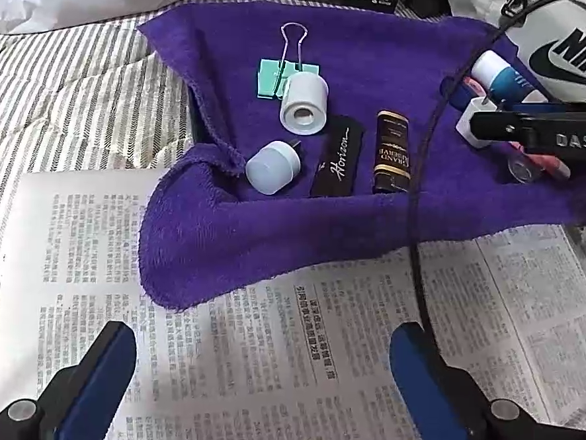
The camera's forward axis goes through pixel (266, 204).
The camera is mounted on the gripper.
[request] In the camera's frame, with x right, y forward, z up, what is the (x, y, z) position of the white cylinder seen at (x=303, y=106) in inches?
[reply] (1.0, 9.4, 2.7)
